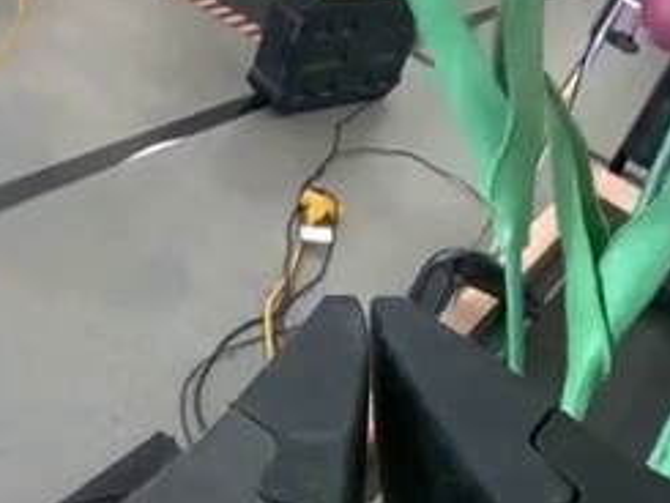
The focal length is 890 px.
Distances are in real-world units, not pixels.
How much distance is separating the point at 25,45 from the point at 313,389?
8.193ft

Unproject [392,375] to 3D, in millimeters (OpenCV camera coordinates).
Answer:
(5, 12, 88)

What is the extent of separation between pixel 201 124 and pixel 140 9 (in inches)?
25.77

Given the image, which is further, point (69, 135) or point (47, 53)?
point (47, 53)

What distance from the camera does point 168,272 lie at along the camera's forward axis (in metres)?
1.825

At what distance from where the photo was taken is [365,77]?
2616 millimetres

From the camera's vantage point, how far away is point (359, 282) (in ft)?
6.560

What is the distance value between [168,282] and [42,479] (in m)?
0.531

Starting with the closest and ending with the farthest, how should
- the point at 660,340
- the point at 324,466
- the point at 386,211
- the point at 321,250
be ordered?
the point at 324,466, the point at 660,340, the point at 321,250, the point at 386,211

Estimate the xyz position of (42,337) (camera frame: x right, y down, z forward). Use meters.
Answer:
(-0.526, 0.152, 1.577)

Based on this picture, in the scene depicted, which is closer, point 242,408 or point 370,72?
point 242,408

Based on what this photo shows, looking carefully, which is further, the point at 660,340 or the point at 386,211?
the point at 386,211

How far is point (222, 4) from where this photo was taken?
2.952m

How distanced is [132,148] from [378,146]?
73.9 cm

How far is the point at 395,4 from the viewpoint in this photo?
2498 mm

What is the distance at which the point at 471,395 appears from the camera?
0.258 ft

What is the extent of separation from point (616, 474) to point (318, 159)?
7.588 feet

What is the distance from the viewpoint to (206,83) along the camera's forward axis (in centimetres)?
248.9

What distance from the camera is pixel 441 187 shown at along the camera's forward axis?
246.2 centimetres

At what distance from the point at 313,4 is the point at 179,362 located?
1.090m

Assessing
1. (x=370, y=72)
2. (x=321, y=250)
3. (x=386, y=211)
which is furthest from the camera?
(x=370, y=72)

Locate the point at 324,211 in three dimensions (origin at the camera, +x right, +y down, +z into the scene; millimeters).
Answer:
(-30, -98, 2113)

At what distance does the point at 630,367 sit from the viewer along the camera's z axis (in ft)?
2.059
